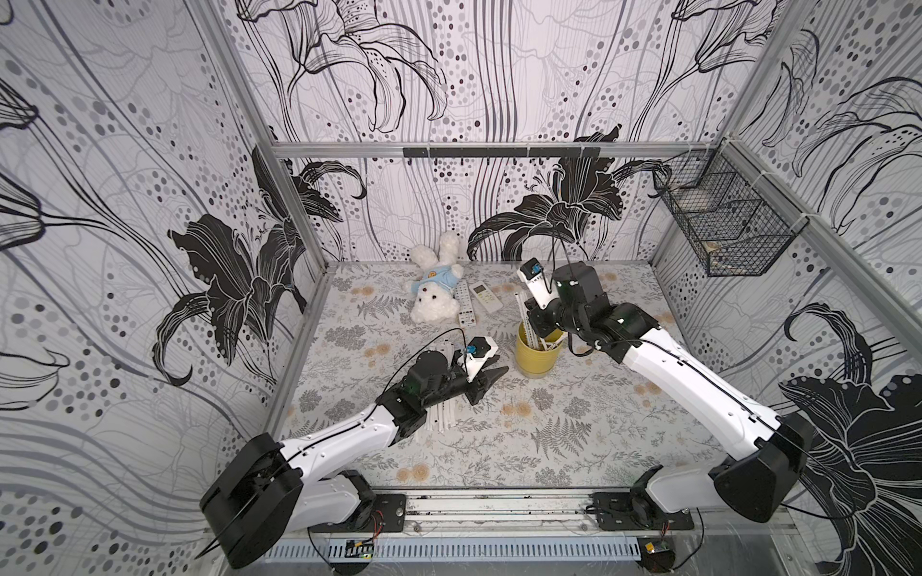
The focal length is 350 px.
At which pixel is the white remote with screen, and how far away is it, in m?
(483, 294), 1.134 m
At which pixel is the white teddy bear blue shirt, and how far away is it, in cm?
(436, 300), 102.2 cm
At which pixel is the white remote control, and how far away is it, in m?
(465, 312), 1.080 m
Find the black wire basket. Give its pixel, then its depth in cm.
(732, 213), 90.7 cm
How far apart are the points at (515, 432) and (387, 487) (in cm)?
32.3
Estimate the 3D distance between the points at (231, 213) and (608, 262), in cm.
114.7
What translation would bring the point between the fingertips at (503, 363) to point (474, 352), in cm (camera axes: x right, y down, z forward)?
-6.5, -4.3, -11.4
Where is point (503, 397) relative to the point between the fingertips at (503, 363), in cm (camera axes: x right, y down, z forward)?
1.4, 12.1, 16.4
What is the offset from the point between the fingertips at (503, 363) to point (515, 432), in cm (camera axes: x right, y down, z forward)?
3.8, 19.1, 10.5
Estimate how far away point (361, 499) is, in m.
0.639
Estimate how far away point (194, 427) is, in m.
0.722
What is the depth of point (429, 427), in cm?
86.9
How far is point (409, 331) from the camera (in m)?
1.068
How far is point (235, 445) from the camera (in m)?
0.844
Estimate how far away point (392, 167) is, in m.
0.999
